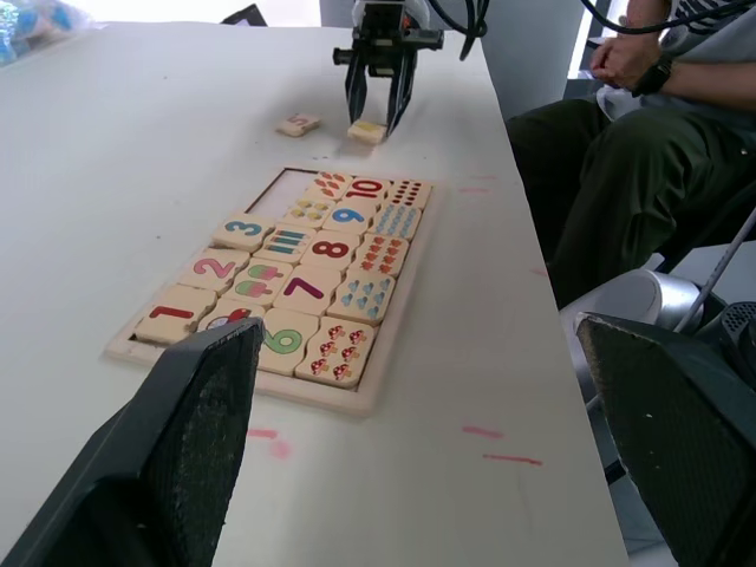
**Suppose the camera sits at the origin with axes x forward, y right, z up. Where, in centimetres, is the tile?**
(20.7, -1.9, -3.4)

